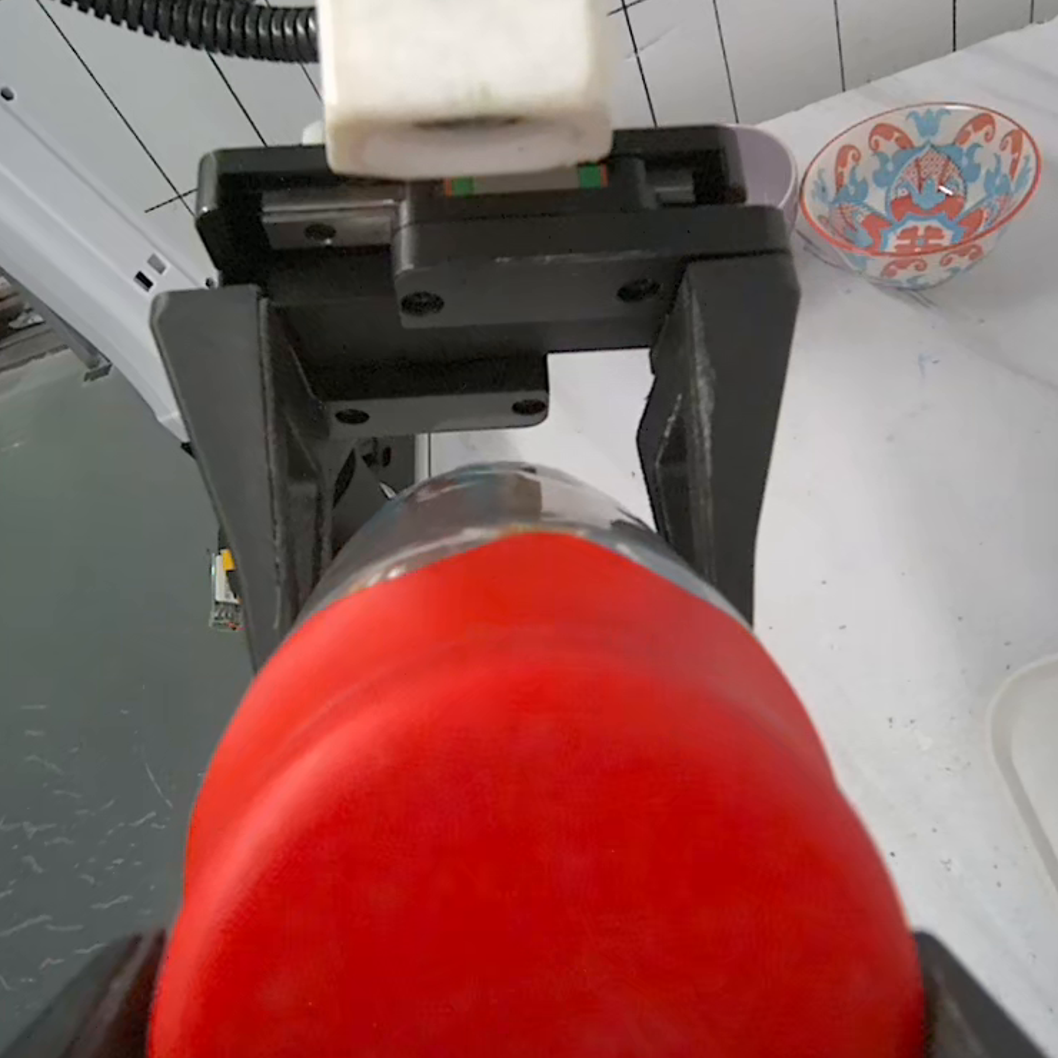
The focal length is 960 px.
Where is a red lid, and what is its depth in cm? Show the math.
Position in the image: (541, 1020)
Opposite edges: (179, 917), (901, 912)
Span in the image = √((901 - 179)² + (917 - 912)²) = 722 px
Actual span ≈ 5.6 cm
Distance from the camera = focal length · actual span / span in the image = 960 · 5.6 / 722 = 7.4 cm
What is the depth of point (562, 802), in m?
0.071
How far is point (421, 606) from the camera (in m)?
0.082
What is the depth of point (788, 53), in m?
0.710
